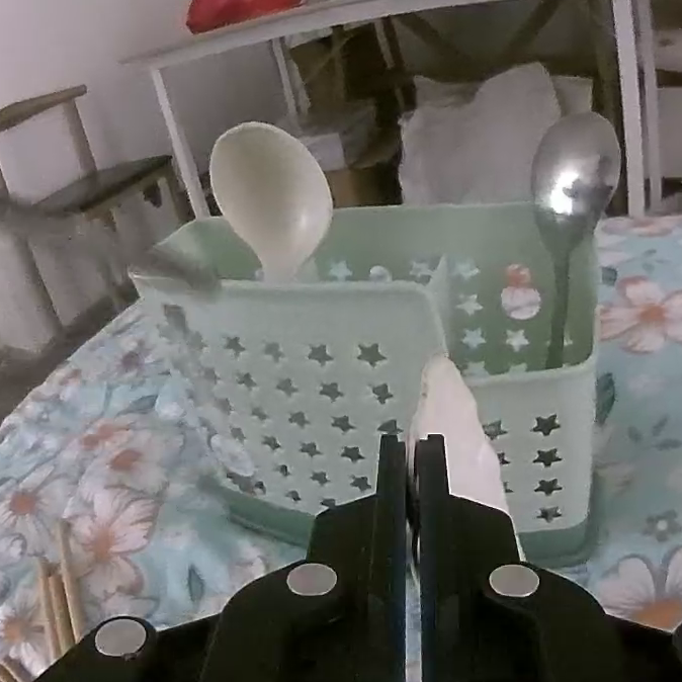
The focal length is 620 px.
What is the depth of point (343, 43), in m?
1.934
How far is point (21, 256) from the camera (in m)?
1.519
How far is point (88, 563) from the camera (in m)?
0.267
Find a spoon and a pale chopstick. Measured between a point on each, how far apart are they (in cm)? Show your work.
Spoon: at (271, 190), depth ≈ 23.4 cm
Pale chopstick: at (69, 584), depth ≈ 25.1 cm
Gap across the image ≈ 21.7 cm
Depth gap = 25.1 - 23.4 = 1.7 cm
Distance = √(gap across the image² + depth gap²) = √(21.7² + 1.7²) = 21.8 cm
